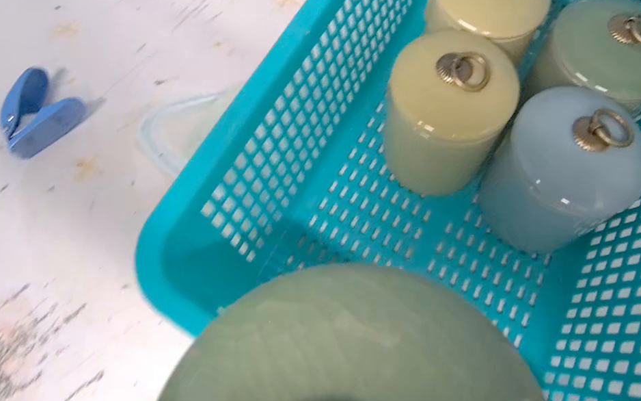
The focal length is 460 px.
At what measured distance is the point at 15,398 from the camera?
1.038 feet

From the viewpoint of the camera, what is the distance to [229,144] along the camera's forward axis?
10.16 inches

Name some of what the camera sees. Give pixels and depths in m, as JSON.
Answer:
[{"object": "blue-grey canister", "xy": [564, 171], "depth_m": 0.265}, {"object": "blue clip", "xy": [43, 122], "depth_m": 0.361}, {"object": "pale green canister", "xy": [607, 50], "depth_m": 0.295}]

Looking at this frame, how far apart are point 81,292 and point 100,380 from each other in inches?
2.34

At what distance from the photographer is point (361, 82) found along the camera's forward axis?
1.236 feet

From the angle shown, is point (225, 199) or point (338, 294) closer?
point (338, 294)

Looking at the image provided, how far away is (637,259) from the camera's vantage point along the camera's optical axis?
0.29 metres

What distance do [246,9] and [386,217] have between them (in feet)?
0.76

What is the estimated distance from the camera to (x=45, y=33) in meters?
0.42

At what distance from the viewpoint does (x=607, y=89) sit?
29.0 centimetres

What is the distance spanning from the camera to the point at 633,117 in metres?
0.28

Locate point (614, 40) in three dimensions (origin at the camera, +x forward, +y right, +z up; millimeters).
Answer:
(296, 197, 100)

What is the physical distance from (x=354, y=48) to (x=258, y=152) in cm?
11.7

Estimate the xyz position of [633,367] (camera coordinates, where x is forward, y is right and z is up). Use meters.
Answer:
(0.237, 0.162, -0.080)

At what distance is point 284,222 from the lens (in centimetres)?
34.7

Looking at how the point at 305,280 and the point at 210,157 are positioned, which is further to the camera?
the point at 210,157

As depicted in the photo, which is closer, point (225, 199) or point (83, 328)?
point (225, 199)

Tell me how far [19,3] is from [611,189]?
511 millimetres
